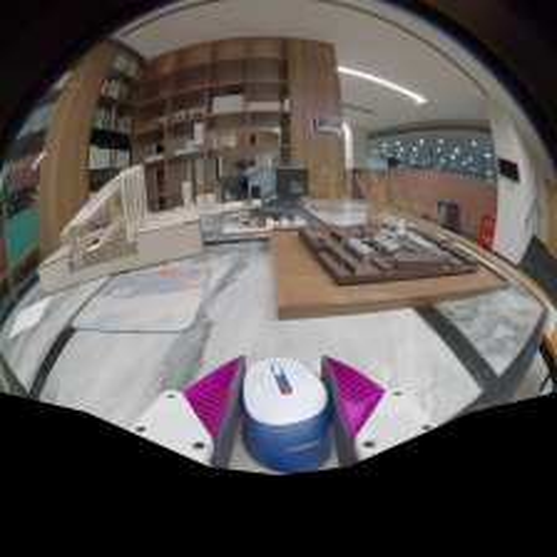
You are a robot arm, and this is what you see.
Measured from the camera, the spot at x=336, y=118 is 221 centimetres away.
Measured from the camera, the spot at x=401, y=384 is 17 centimetres away.
Measured from the camera, the spot at x=314, y=381 is 12 centimetres away.
Measured from the camera, the spot at x=167, y=359 is 21 centimetres away.
Measured from the camera, the spot at x=133, y=394 is 16 centimetres away.
Measured from the camera, the spot at x=192, y=329 is 26 centimetres away.
